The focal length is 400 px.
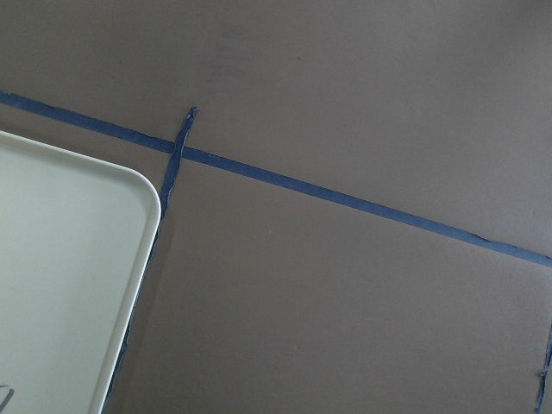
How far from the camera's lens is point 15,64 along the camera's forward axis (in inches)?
12.20

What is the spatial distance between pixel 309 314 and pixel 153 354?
132mm

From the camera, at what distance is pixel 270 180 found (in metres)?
0.349

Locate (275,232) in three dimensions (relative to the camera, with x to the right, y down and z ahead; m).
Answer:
(-0.001, 0.020, 0.348)

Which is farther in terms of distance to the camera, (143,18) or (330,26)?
(330,26)

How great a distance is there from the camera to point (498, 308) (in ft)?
1.281

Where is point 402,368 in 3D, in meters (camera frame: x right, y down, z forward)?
(0.115, 0.146, 0.367)

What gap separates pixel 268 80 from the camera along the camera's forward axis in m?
0.352

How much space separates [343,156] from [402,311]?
153mm

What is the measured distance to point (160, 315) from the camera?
1.065ft

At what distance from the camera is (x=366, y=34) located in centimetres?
37.4

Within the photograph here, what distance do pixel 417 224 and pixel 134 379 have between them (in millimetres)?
279

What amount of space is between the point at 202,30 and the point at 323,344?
29.1 cm

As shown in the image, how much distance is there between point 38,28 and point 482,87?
0.402 meters

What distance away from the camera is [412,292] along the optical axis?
0.372 meters

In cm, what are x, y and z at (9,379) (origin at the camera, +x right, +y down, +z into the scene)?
(-20.0, 12.8, 29.7)

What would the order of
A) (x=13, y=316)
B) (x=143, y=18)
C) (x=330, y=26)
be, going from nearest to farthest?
(x=13, y=316), (x=143, y=18), (x=330, y=26)

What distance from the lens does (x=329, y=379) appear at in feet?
1.155

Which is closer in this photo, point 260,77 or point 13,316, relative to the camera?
point 13,316

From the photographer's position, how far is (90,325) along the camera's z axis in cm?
31.1

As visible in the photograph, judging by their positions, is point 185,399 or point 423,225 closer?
point 185,399

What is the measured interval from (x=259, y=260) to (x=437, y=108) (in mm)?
225

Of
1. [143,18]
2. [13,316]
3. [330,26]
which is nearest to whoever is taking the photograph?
[13,316]
